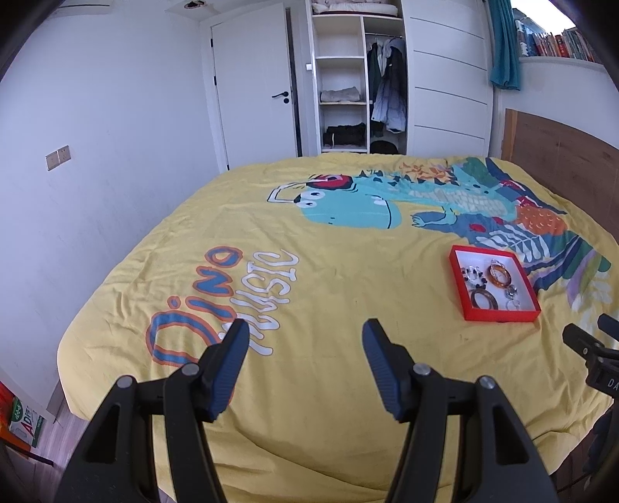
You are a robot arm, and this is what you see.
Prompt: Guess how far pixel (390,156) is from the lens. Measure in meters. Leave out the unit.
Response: 1.243

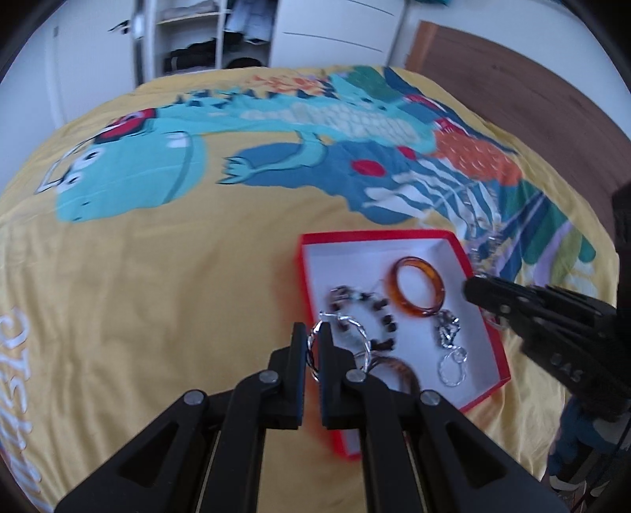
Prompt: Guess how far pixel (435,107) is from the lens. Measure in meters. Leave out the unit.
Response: 0.578

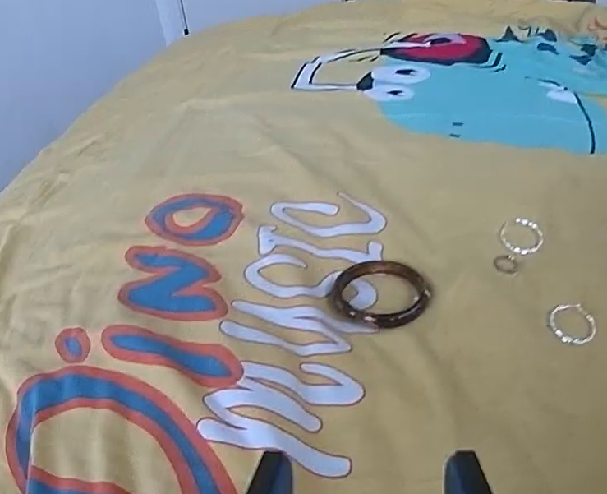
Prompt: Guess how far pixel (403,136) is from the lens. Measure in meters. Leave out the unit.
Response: 0.584

